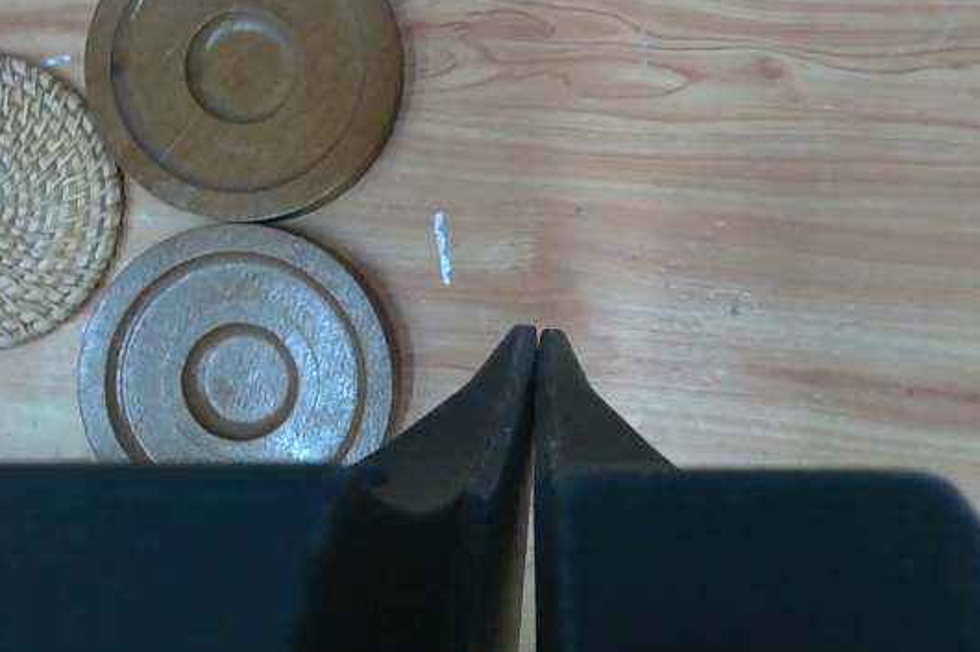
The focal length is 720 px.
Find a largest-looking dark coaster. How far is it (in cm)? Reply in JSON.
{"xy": [246, 56], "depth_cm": 25.1}
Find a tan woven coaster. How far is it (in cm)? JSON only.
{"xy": [49, 174], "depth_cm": 25.6}
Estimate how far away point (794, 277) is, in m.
0.260
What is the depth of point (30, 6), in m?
0.258
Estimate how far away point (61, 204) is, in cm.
25.6
